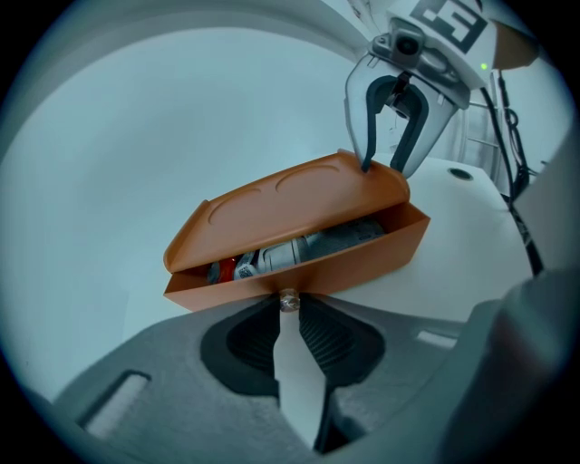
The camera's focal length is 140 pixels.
Query: Need the closer of point [368, 204] and point [330, 186] to the camera. Return JSON.
Result: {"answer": "point [368, 204]"}
Query: Tell me how far it is between point [292, 246] and point [278, 291]. (in mm) Return JSON.
Result: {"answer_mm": 39}
Query: need distance point [305, 135] to point [191, 305]
(in mm) Return JSON.
Result: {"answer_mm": 587}
Query: How far off is point [368, 204] from point [330, 186]? (in mm) Return JSON.
Result: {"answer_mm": 45}
Query: Is distance camera to point [305, 135] smaller than 300 millimeters? Return JSON.
Result: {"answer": false}
Query: Find the depth of point [292, 246]. (in mm) Return JSON.
Result: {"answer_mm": 119}
Query: What distance is point [191, 305] from the camera at? (in mm) Return JSON.
Result: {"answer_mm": 116}
